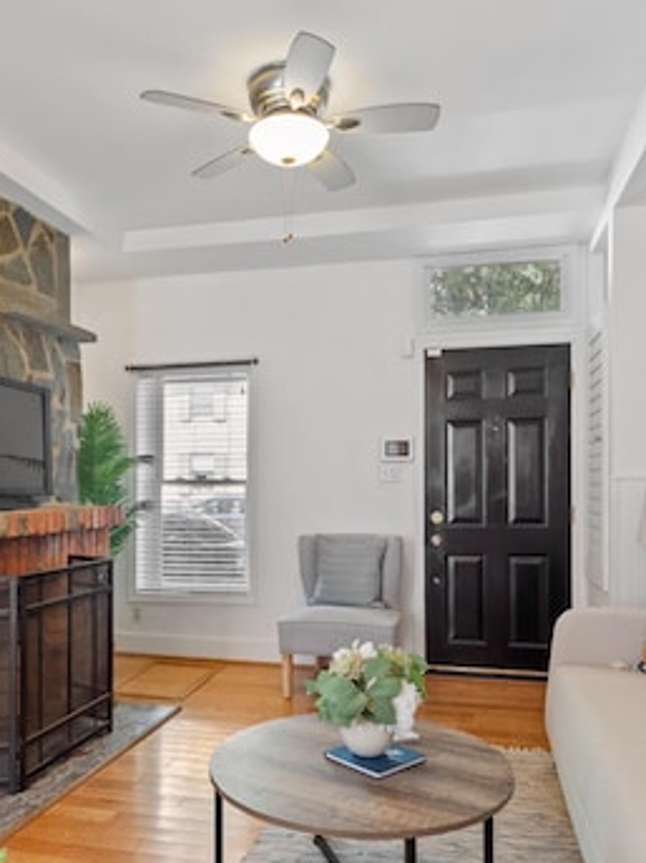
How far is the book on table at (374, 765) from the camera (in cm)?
196.3
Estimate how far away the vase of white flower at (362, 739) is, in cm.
195.4
